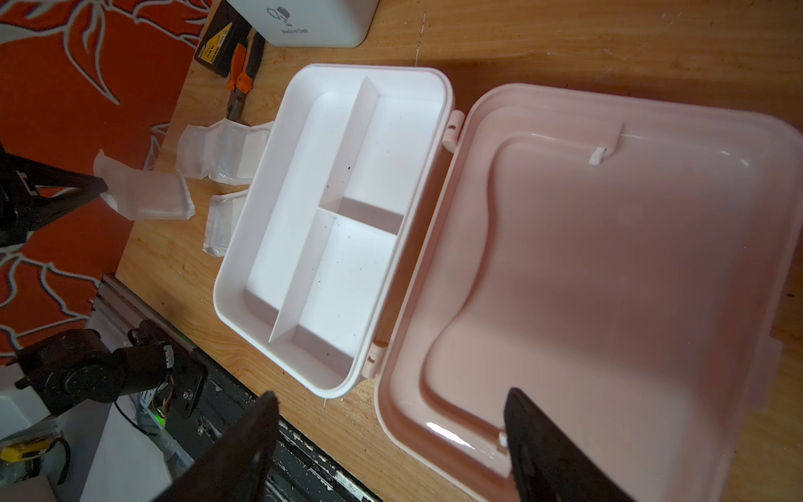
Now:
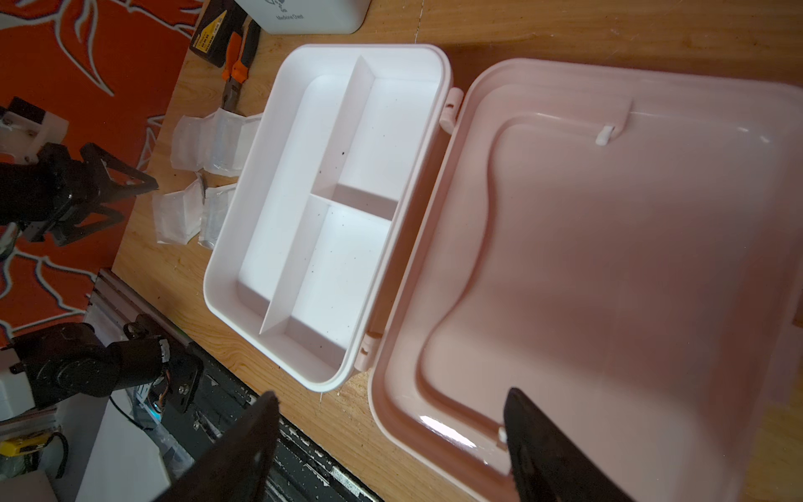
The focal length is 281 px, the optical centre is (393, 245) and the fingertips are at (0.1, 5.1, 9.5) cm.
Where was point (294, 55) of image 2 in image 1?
[302, 74]
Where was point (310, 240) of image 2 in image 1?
[317, 251]
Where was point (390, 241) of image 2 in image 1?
[395, 254]
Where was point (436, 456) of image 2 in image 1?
[439, 459]
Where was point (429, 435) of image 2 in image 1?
[433, 439]
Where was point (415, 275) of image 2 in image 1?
[419, 285]
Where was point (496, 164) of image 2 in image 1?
[496, 180]
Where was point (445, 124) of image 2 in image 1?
[448, 144]
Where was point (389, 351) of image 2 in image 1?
[395, 359]
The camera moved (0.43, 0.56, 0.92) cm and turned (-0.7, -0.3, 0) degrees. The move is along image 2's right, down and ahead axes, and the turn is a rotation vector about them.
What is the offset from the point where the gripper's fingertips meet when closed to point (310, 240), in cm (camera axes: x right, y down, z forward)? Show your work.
In image 1: (317, 251)
Lens distortion: small, but non-square pixels can throw off triangulation
Depth ≈ 22.2 cm
Right of the camera = (x − centre x) × depth / focal length = (310 − 393) × 22.2 / 281 = -6.6 cm
Down from the camera = (y − centre y) × depth / focal length = (240 − 245) × 22.2 / 281 = -0.4 cm
Offset = (right, down, depth) − fingertips = (-6.6, -0.4, 22.2) − (0.1, 5.1, 9.5) = (-6.7, -5.5, 12.7) cm
Between the fingers? no
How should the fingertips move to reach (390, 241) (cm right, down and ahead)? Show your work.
In image 1: (395, 254)
Lens distortion: small, but non-square pixels can throw off triangulation
Depth ≈ 17.6 cm
Right of the camera = (x − centre x) × depth / focal length = (390 − 393) × 17.6 / 281 = -0.2 cm
Down from the camera = (y − centre y) × depth / focal length = (241 − 245) × 17.6 / 281 = -0.3 cm
Offset = (right, down, depth) − fingertips = (-0.2, -0.3, 17.6) − (0.1, 5.1, 9.5) = (-0.3, -5.4, 8.1) cm
Between the fingers? no
